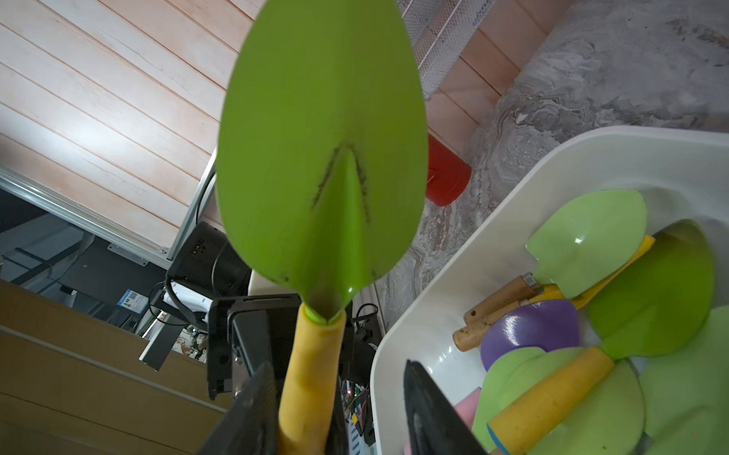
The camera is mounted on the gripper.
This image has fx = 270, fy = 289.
Q1. what is distance of the spot at 153,79 to the camera
A1. About 0.521 meters.

Q2. How far is the spot at 606,76 from me, looking through this camera?
A2. About 0.354 meters.

Q3. Work out how far the spot at 180,13 is from the spot at 202,198.
A3. About 0.345 meters.

Q4. The spot at 606,76 to the spot at 121,145, how far?
A4. About 0.863 meters.

Q5. Range to the spot at 202,198?
A5. About 0.599 meters.

Q6. Which of the spot at 45,125 and the spot at 340,435 is at the front, depth-wise?
A6. The spot at 340,435.

Q7. does the spot at 180,13 sit further than 0.2 meters away from the lens
Write 1 for yes and 0 for no.
A7. 1

Q8. Where along the depth axis is the spot at 121,145, counting from the camera?
A8. About 0.557 meters.

